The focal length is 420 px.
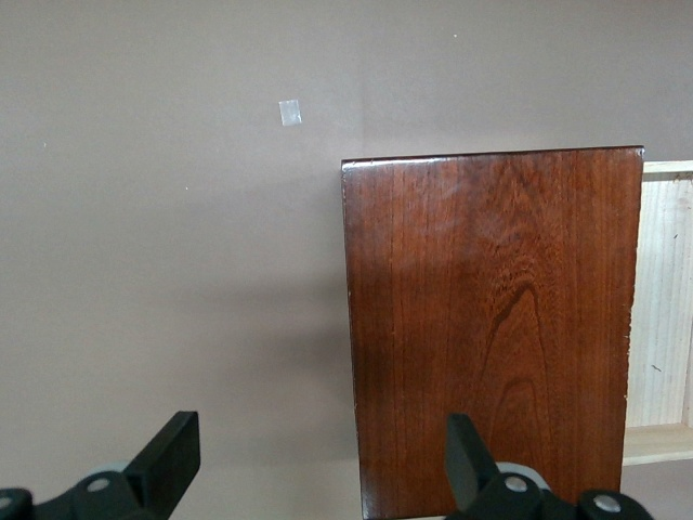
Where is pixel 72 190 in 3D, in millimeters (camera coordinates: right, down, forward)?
(-362, -97, 542)

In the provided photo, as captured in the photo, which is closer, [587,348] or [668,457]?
[587,348]

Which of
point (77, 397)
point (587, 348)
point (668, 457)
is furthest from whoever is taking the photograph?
point (77, 397)

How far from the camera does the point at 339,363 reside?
596 mm

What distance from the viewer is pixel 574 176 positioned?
353mm

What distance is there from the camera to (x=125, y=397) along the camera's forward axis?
0.593 metres

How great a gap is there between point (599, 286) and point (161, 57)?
55.3 centimetres

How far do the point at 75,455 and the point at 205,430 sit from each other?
19.4cm

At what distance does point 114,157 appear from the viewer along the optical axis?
537 mm

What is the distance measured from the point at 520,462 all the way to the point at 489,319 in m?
0.150

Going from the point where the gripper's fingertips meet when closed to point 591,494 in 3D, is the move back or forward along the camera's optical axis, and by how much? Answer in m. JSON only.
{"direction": "back", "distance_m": 0.068}

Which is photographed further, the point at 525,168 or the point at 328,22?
the point at 328,22

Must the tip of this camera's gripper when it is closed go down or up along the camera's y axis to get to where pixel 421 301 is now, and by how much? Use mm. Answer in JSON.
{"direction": "up", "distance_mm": 30}

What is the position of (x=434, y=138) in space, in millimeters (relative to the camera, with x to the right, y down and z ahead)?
(111, -165, 546)

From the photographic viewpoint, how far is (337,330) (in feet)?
1.926

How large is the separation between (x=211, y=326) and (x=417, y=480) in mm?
336

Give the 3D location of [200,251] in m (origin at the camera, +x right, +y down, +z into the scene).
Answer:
(-0.200, -0.017, 0.562)

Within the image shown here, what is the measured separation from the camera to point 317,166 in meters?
0.547

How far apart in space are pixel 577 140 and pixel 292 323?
0.456m

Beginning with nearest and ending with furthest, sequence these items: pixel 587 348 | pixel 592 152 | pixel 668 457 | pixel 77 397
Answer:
pixel 592 152
pixel 587 348
pixel 668 457
pixel 77 397

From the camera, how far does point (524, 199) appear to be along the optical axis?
355 millimetres

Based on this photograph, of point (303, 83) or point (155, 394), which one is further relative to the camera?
point (155, 394)

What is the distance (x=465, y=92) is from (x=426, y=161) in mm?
250

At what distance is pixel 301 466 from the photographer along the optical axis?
62.2 centimetres

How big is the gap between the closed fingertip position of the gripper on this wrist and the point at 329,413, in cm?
47.0

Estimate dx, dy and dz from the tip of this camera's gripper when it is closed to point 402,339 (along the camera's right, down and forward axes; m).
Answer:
(0.057, 0.004, 0.208)

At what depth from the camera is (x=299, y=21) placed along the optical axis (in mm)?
516
